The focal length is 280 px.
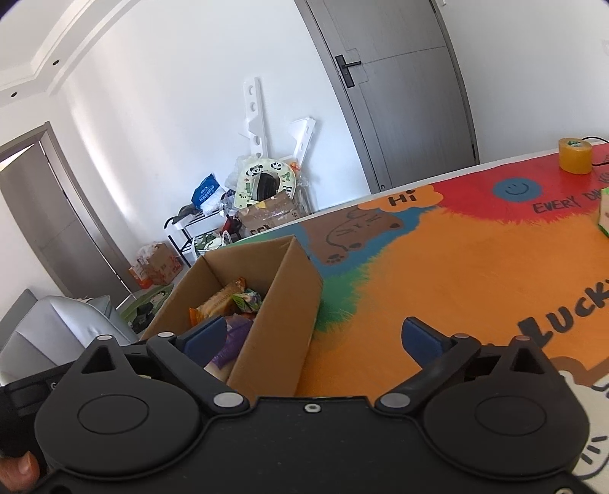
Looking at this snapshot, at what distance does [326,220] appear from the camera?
558 millimetres

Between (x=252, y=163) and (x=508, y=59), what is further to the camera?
(x=252, y=163)

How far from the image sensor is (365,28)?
1.372 metres

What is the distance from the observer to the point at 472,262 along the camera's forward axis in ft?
1.042

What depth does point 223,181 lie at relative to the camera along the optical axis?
2072 mm

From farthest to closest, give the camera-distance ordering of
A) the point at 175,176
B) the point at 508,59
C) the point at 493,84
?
the point at 175,176 > the point at 493,84 > the point at 508,59

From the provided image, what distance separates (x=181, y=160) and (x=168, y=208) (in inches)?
18.82

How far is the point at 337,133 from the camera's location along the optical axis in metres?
1.799

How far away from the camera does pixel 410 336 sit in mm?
117

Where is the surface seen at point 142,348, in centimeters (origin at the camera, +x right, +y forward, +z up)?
(-5.8, 8.0, -3.3)

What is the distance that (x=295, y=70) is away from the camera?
157.6 centimetres

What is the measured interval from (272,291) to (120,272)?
9.549 feet

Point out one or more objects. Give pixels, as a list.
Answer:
- yellow tape roll (575,156)

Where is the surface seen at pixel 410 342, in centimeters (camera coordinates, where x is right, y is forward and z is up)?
(4.3, 11.6, -4.1)

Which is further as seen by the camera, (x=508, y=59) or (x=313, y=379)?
(x=508, y=59)

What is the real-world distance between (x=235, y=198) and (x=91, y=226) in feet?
5.514

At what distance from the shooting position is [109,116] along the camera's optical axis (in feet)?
5.781

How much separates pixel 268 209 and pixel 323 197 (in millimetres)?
475
